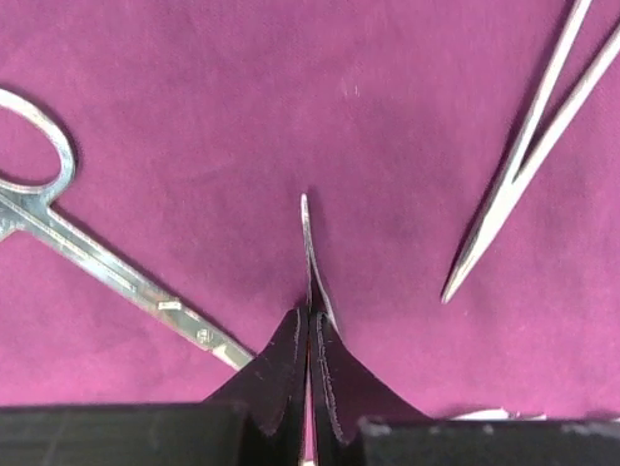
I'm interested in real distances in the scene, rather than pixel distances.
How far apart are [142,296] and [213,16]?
3.27 inches

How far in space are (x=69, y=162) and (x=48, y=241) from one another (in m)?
0.028

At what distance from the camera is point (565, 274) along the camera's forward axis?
13.6 cm

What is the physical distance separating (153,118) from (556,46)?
0.082 metres

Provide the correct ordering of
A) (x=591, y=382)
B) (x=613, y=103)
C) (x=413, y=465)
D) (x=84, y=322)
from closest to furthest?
1. (x=413, y=465)
2. (x=613, y=103)
3. (x=84, y=322)
4. (x=591, y=382)

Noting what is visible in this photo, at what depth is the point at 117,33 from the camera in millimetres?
95

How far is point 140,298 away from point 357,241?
0.066 meters

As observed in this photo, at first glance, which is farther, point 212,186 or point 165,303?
point 165,303

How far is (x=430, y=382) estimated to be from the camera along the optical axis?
17.4 centimetres

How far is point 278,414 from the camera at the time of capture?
7.2 cm

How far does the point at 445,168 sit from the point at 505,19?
1.31 inches

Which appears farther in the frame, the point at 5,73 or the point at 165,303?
the point at 165,303

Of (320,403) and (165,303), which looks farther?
(165,303)

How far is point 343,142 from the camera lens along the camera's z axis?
0.360 ft

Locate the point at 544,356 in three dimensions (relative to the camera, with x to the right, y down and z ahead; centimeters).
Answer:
(7.9, 4.2, 16.3)

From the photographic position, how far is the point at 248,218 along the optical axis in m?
0.124

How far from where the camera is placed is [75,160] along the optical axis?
11.3 cm

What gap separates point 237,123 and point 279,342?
0.050 meters

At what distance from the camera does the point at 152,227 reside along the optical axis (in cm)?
12.7

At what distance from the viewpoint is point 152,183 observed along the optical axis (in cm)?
11.8

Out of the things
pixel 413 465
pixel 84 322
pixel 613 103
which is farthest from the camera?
pixel 84 322

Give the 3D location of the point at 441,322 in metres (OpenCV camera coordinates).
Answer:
(0.041, 0.028, 0.151)

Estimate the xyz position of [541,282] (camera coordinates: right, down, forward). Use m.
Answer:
(0.066, 0.014, 0.139)
